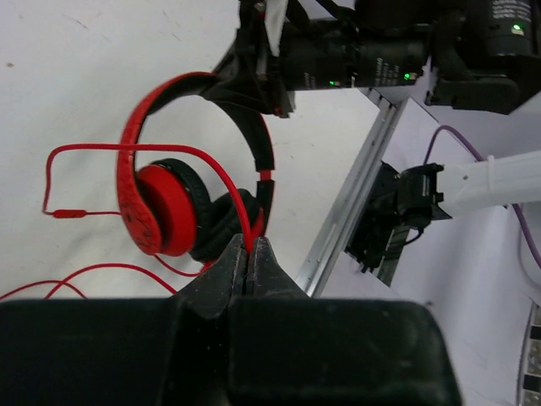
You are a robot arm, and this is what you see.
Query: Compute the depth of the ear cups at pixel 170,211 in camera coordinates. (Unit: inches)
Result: It's about 10.8 inches away.
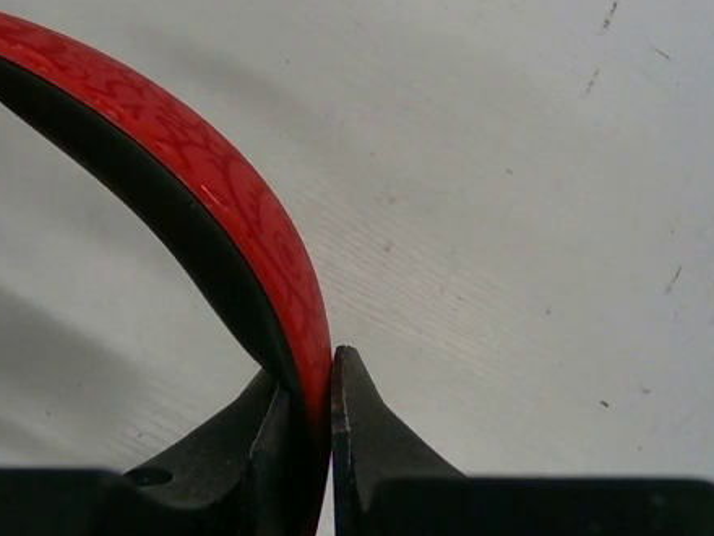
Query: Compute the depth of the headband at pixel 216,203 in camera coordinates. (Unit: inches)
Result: It's about 4.1 inches away.
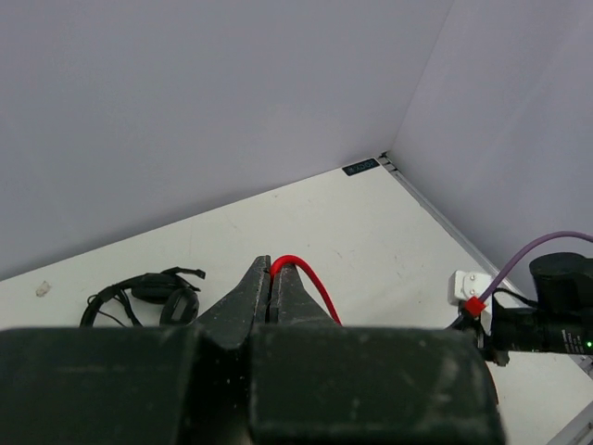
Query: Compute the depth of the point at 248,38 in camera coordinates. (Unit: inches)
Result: It's about 22.7 inches away.
